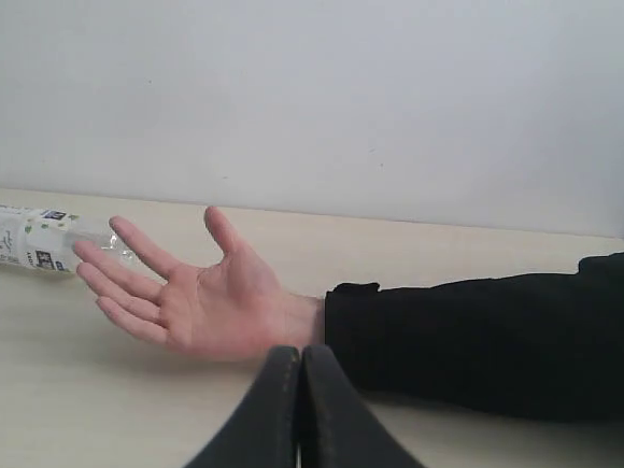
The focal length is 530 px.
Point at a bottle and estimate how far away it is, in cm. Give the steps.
Position in the image: (25, 237)
Opposite edges: (43, 270), (49, 209)
Size in the image = sqrt((49 - 43)^2 + (270 - 209)^2) = 61 px
Actual size: about 6.5 cm
Depth = focal length * actual size / size in the image = 530 * 6.5 / 61 = 56.5 cm
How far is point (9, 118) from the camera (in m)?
0.691
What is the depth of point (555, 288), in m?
0.360
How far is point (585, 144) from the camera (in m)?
0.652
